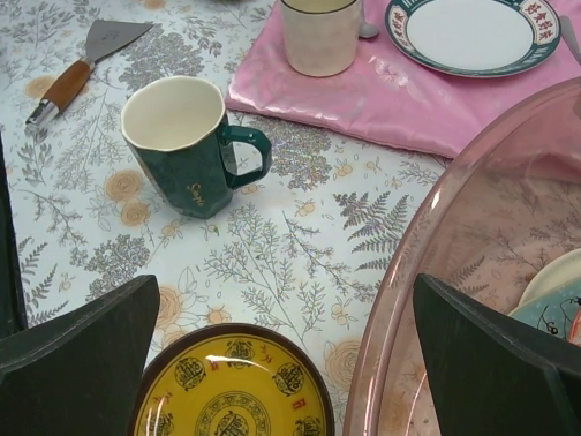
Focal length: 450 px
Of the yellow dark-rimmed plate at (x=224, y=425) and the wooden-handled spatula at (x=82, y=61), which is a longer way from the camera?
the wooden-handled spatula
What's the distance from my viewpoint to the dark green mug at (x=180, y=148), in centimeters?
approx. 33.4 cm
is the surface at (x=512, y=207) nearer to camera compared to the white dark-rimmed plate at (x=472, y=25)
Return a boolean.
true
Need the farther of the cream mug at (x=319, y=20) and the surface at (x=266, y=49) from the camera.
the surface at (x=266, y=49)
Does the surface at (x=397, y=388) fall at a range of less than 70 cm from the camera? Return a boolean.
true
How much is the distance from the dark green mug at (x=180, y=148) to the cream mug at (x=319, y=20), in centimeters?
approx. 22.6 cm
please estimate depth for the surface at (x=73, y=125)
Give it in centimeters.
approx. 51.9 cm
